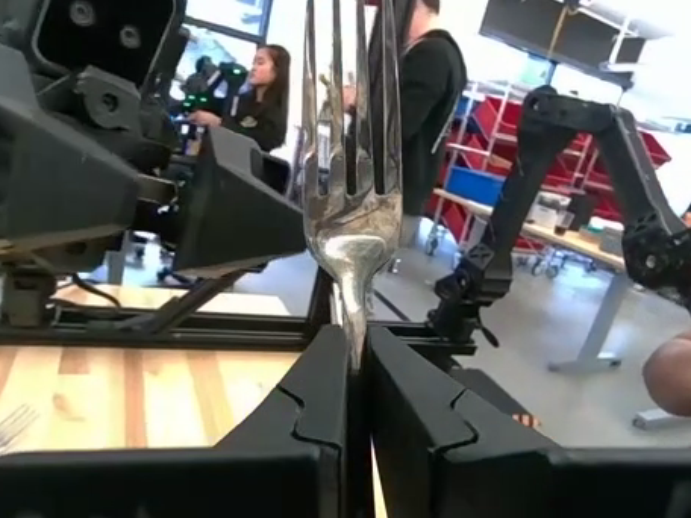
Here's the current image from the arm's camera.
Quick one: depth of pixel (619, 65)? Roughly is fine.
Answer:
16 ft.
what is distance between pixel (409, 299) and pixel (226, 152)
Roughly is fine.
Answer:
11 ft.
distance from camera to pixel (409, 299)? Roughly is fine.
Answer:
12 ft.
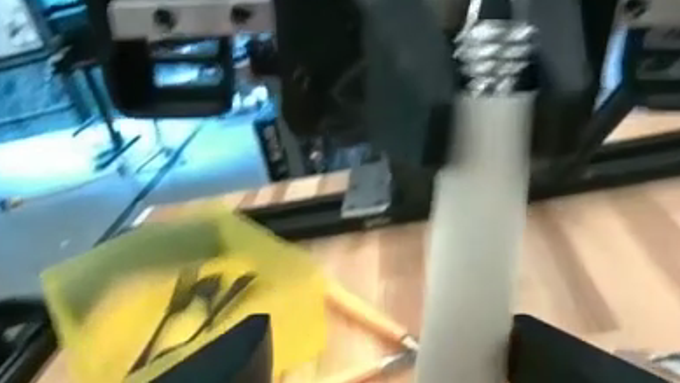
Quick one: depth of pixel (180, 238)? Roughly is fine.
Answer:
2 ft.
distance from camera to pixel (186, 308)? Roughly is fine.
Answer:
2 ft.
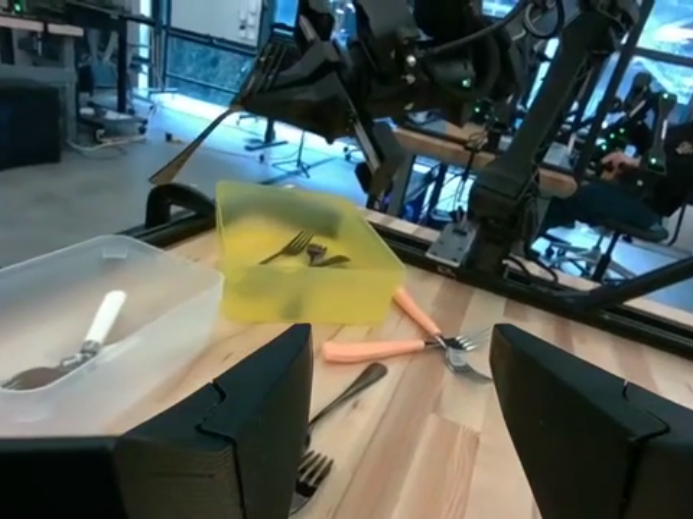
Quick one: depth of pixel (599, 208)? Roughly is fine.
Answer:
7 ft.
distance from camera to pixel (46, 206)? Roughly is fine.
Answer:
8 ft.
